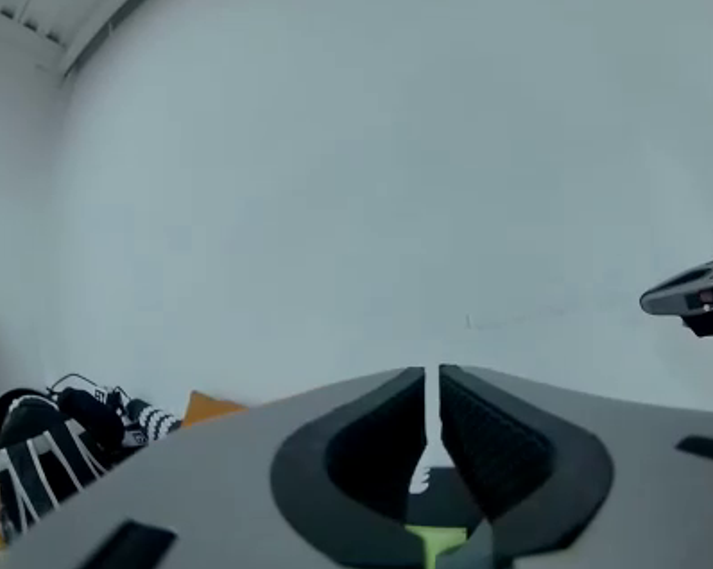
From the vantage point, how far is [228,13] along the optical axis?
61.0 centimetres

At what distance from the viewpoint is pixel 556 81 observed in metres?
0.318

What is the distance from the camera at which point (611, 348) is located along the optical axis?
0.342m

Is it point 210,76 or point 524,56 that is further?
point 210,76

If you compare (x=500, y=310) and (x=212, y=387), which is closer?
(x=500, y=310)

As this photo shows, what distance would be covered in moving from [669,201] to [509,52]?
43.2cm

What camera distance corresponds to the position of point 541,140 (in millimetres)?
354

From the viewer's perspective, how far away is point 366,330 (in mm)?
511

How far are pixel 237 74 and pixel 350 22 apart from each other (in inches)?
13.43

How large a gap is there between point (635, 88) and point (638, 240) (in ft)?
1.020

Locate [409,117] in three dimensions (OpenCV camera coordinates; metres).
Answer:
(0.090, -0.318, 0.444)

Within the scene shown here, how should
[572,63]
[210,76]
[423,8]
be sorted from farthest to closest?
[210,76]
[423,8]
[572,63]

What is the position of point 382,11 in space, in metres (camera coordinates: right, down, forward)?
(0.021, -0.620, 0.430)

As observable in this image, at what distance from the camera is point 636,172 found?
28.5 cm

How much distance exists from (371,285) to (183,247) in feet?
1.734

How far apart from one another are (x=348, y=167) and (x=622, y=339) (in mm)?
606

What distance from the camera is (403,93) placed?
0.442m

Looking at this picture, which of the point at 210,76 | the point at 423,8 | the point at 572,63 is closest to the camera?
the point at 572,63

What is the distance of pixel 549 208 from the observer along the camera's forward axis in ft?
1.200

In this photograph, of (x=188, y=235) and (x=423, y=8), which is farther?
(x=188, y=235)

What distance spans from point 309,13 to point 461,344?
2.846ft

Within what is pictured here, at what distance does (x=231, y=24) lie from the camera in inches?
23.77

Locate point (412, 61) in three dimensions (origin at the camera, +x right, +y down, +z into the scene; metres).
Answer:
(0.094, -0.451, 0.424)
